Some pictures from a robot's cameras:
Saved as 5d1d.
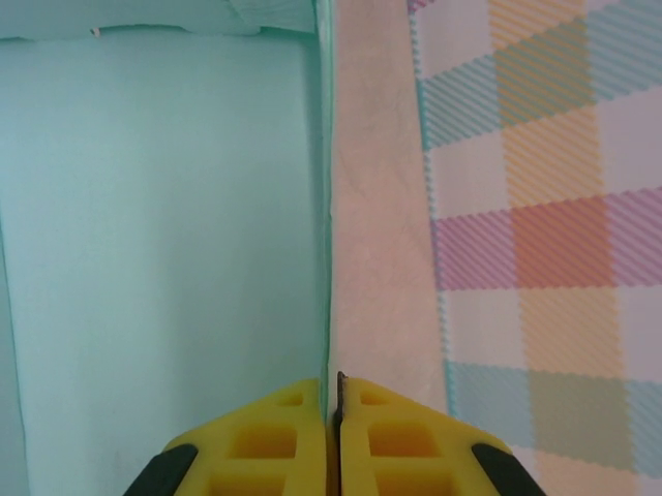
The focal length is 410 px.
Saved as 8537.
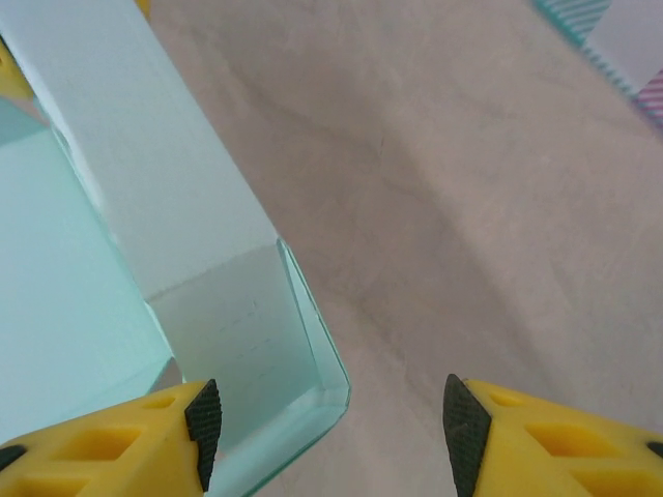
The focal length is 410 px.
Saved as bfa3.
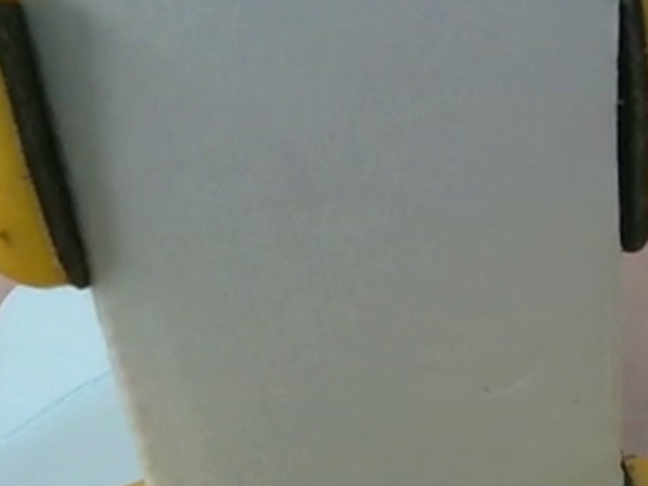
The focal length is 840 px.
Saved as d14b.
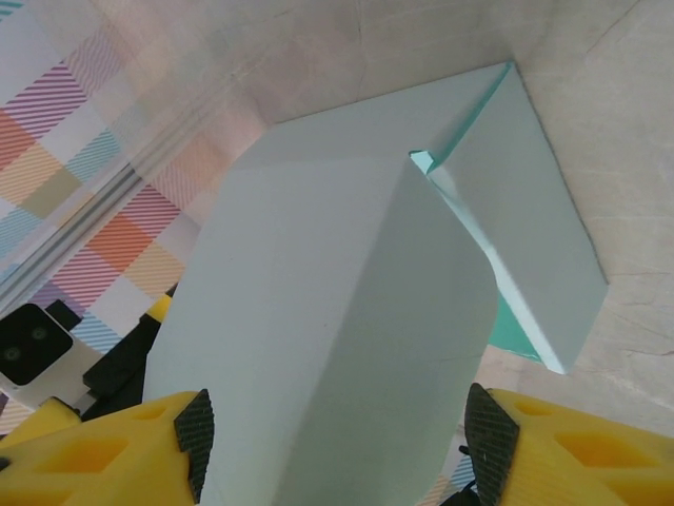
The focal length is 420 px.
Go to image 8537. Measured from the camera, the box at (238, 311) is 10.7 centimeters away.
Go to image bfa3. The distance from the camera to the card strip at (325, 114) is 5.7 centimeters.
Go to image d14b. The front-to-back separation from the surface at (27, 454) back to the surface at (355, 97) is 10.4 centimeters.
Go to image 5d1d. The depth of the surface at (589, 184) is 39.1 centimeters.
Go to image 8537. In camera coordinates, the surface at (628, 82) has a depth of 43.4 centimeters.
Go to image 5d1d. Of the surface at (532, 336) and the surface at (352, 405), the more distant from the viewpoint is the surface at (532, 336).
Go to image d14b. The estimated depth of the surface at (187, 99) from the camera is 29.0 centimeters.
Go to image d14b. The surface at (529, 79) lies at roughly 11.2 centimeters from the camera.
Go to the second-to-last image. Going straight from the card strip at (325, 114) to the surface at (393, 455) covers 2.9 centimeters.
